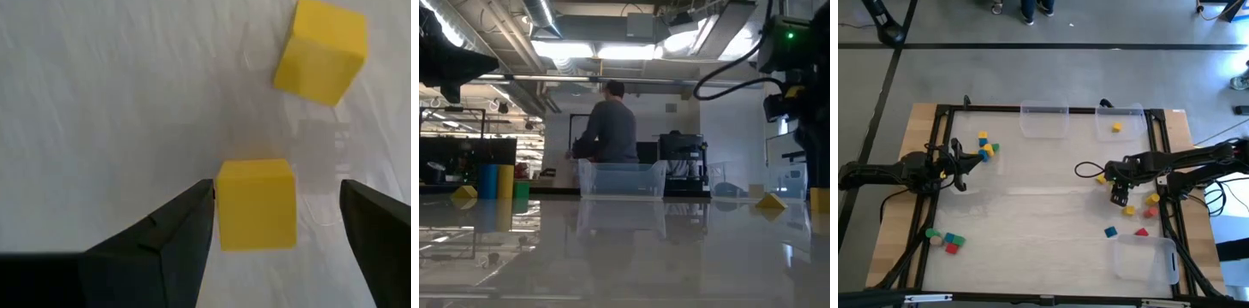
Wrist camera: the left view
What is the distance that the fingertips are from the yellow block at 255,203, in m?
0.009 m
